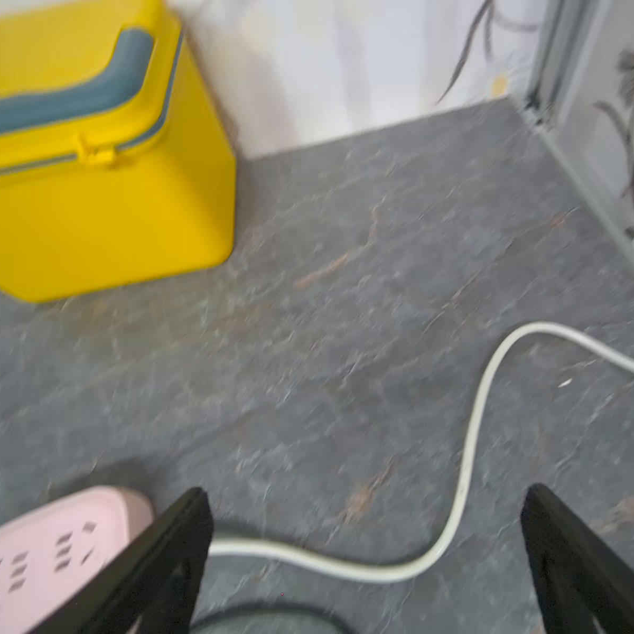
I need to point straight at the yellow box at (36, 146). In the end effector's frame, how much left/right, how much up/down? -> Left by 0.197 m, up by 0.073 m.
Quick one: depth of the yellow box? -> Around 0.215 m.
